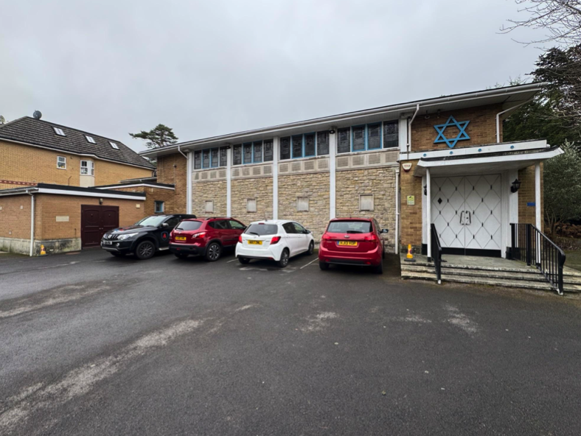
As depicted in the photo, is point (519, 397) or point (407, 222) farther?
point (407, 222)

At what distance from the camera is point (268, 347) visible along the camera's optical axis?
10.4 feet

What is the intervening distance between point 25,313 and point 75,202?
31.6 ft

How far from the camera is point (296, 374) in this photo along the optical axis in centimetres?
263

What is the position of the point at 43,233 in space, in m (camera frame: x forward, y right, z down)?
(10.78, -10.55, 0.65)

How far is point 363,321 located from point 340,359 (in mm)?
1207

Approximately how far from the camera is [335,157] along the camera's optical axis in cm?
1190

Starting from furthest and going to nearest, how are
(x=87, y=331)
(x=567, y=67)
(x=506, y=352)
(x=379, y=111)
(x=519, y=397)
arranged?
(x=379, y=111) → (x=567, y=67) → (x=87, y=331) → (x=506, y=352) → (x=519, y=397)

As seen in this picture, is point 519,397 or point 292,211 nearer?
point 519,397

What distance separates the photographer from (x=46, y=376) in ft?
8.55

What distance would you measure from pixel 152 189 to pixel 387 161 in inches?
518

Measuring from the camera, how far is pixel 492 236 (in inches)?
312

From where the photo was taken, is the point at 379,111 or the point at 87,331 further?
the point at 379,111

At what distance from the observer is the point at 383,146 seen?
36.3 ft

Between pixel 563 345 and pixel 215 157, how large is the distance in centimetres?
1523

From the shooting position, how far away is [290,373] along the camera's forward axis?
2656mm

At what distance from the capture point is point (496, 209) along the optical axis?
7.89m

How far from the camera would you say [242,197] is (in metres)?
14.1

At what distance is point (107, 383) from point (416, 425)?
2854mm

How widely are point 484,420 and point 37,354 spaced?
4710 mm

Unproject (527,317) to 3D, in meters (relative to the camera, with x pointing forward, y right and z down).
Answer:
(4.10, 3.86, 1.63)

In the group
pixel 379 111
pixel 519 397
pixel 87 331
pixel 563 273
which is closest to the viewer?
pixel 519 397

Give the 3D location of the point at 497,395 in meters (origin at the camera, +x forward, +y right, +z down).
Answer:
(2.32, 1.90, 1.64)
